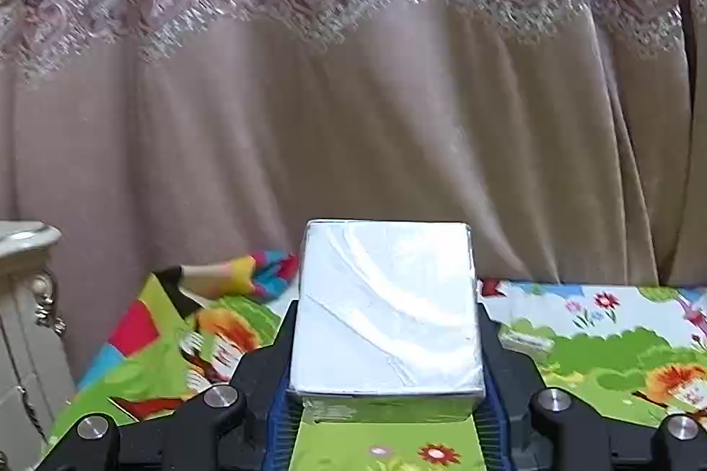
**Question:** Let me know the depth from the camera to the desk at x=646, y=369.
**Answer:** Estimated at 19.8 inches.

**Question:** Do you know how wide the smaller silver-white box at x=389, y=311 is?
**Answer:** About 1.5 inches.

